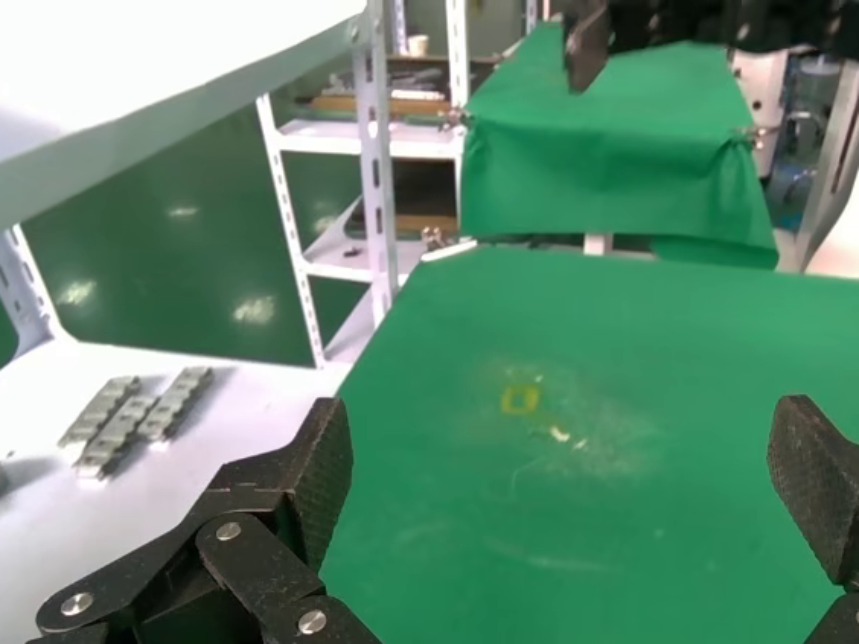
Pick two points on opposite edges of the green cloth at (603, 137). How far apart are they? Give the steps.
Actual size ≈ 56.3 cm
Endpoints: (469, 125), (750, 151)
Size in the image = √((750 - 469)² + (151 - 125)²) = 282 px
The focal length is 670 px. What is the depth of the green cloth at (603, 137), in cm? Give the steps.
Depth = focal length × actual size / size in the image = 670 × 56.3 / 282 = 133.8 cm
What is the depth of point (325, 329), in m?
2.10
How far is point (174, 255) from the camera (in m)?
2.58
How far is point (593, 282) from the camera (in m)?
0.75
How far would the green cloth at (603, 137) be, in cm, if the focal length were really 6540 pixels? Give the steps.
Depth = focal length × actual size / size in the image = 6540 × 56.3 / 282 = 1305.7 cm
